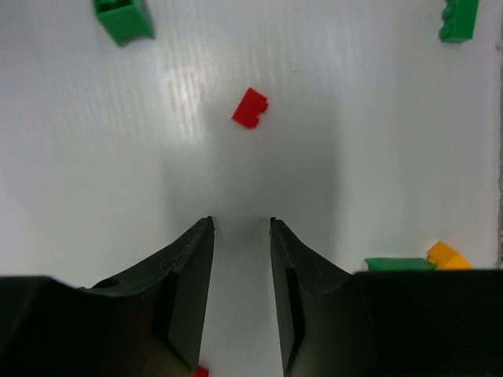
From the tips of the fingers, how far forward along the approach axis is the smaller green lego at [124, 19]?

About 1.7 in.

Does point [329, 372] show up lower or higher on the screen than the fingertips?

Lower.

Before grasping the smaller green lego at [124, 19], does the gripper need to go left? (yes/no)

Yes

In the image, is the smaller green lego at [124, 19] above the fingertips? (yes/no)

Yes.

